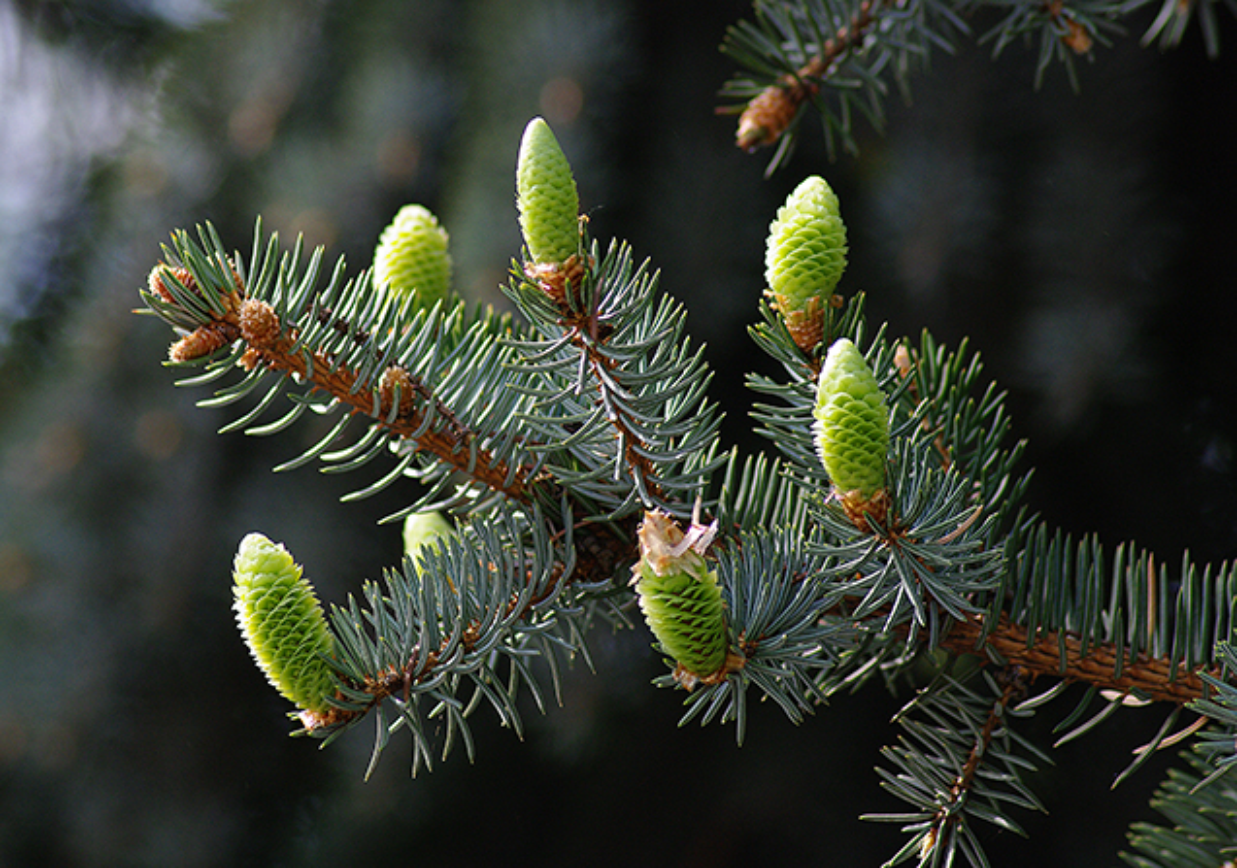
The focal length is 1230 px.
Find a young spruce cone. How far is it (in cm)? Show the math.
Pixel: (282, 624)
Edge pixels: (249, 534), (319, 713)
Size in the image = √((319 - 249)² + (713 - 534)²) = 192 px
True size ≈ 3.8 cm
Distance from the camera = focal length × true size / size in the image = 1230 × 3.8 / 192 = 24.3 cm
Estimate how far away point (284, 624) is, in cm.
24.2
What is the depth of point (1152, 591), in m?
0.28
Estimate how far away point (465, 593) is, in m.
0.26
